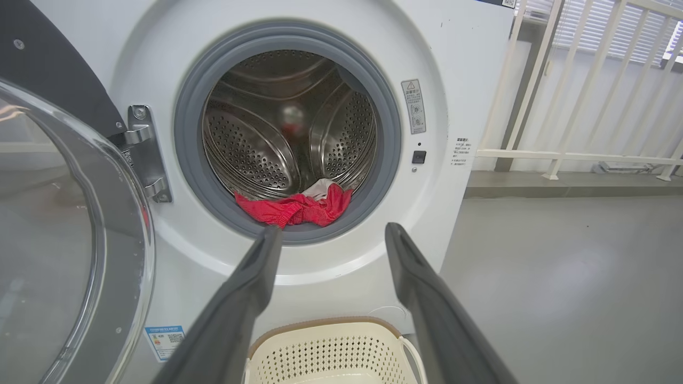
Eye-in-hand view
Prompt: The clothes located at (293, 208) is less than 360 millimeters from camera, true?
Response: no

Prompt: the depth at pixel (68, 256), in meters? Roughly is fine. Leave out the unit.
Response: 0.24

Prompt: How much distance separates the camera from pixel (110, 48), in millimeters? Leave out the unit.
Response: 283

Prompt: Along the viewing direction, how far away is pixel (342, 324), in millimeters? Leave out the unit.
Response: 531

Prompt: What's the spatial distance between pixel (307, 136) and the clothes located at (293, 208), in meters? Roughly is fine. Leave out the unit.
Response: 0.33

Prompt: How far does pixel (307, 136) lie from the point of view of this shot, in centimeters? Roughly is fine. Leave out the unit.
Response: 75

